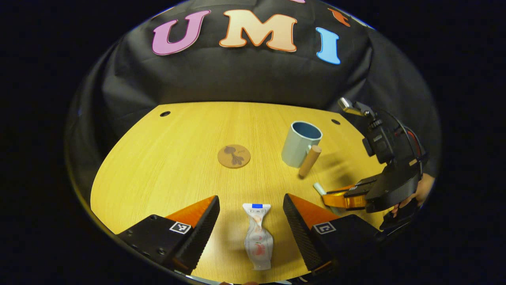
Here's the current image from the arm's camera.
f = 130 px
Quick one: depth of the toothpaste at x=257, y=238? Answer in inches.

5.2 in

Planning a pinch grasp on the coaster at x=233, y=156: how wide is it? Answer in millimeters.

78 mm

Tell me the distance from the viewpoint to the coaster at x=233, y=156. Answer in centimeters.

29.3 cm

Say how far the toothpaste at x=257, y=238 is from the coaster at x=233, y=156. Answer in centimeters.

20.7 cm

